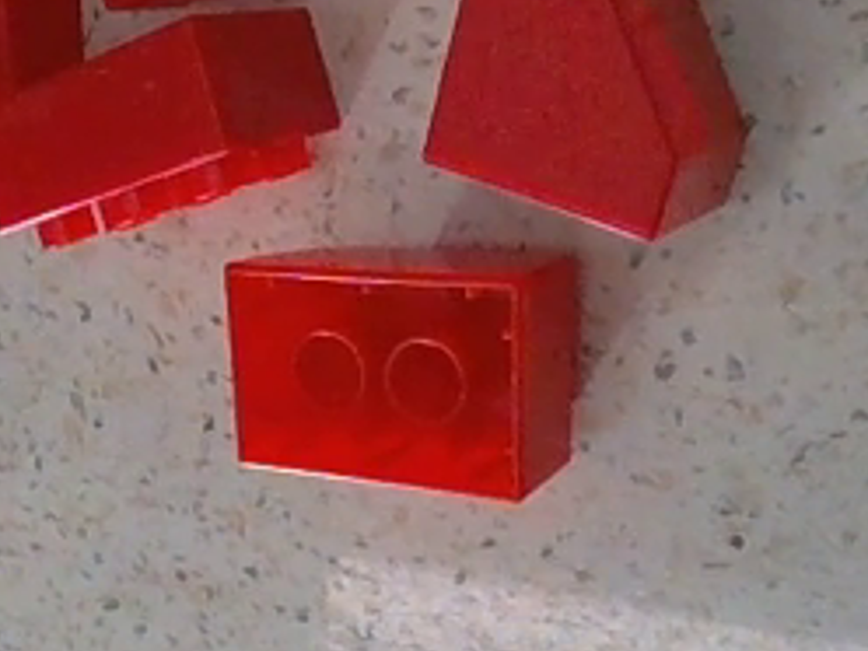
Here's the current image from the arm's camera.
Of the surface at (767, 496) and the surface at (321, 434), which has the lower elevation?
surface at (767, 496)
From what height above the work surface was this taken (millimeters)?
191
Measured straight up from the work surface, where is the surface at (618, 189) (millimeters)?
31
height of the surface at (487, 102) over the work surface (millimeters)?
32
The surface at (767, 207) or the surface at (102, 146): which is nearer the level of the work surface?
surface at (767, 207)
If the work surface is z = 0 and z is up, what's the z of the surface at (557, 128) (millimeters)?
32
